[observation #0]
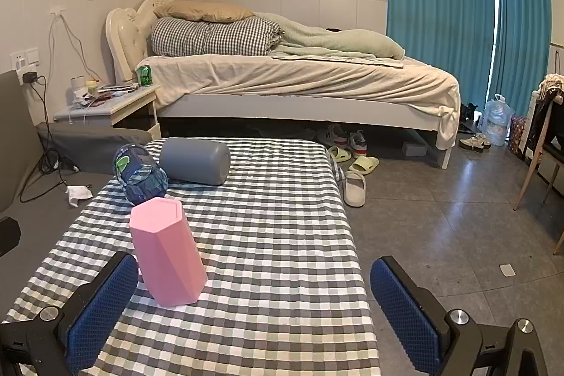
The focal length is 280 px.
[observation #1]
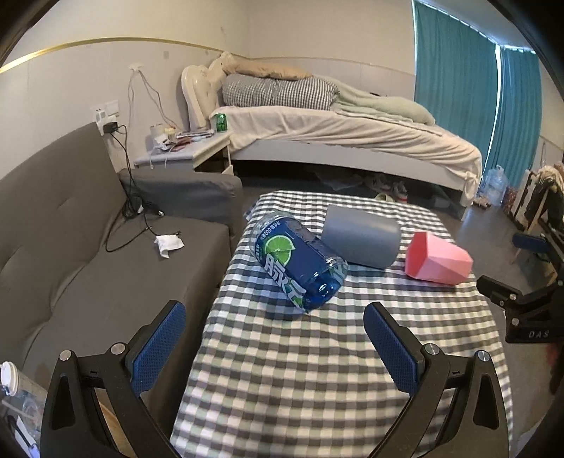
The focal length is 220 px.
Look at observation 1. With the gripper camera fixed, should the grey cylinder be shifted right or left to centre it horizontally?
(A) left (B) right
(A) left
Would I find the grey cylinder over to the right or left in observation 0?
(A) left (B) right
(A) left
